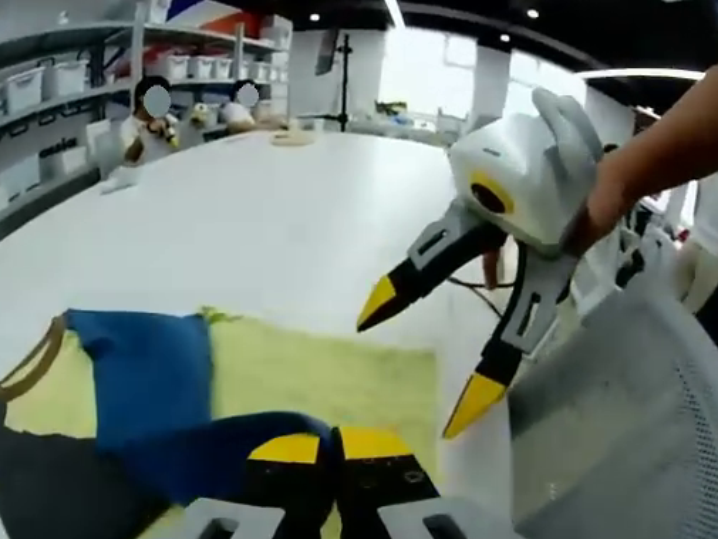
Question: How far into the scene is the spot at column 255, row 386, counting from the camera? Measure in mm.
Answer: 222 mm

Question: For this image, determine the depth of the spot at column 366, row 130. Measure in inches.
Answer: 113.7 in

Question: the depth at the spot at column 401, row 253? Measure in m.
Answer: 0.442 m

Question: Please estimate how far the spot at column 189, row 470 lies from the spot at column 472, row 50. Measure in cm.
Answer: 609.2 cm

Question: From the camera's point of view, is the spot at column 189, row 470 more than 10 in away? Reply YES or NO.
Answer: NO

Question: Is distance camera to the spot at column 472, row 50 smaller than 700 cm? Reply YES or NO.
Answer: YES

